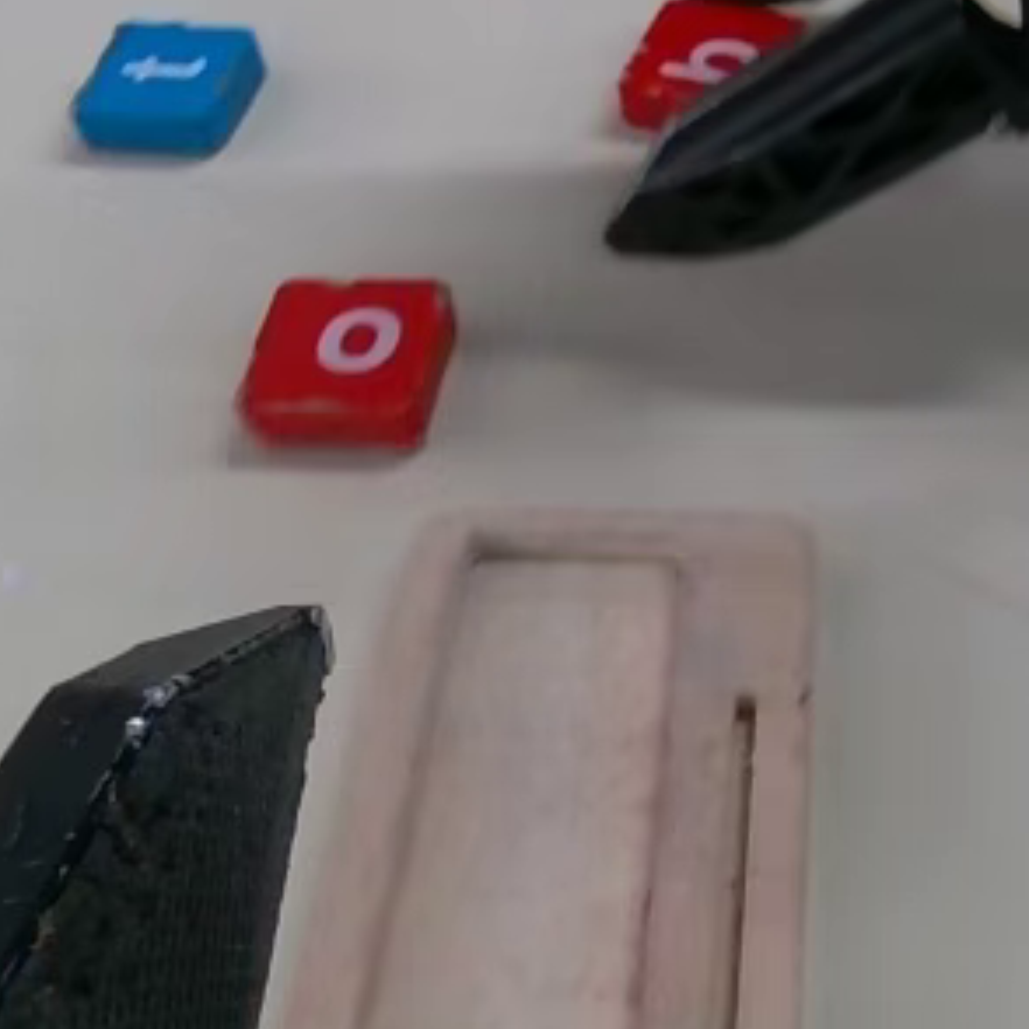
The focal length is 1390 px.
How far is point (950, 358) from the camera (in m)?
0.223
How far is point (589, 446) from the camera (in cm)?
21.7
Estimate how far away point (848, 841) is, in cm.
17.3
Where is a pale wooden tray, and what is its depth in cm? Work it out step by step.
Pixel: (540, 1016)
Opposite edges: (304, 948), (800, 966)
Span in the image = √((800 - 304)² + (966 - 948)²) = 496 px
Real span ≈ 5.9 cm
Depth = focal length × real span / span in the image = 1390 × 5.9 / 496 = 16.5 cm
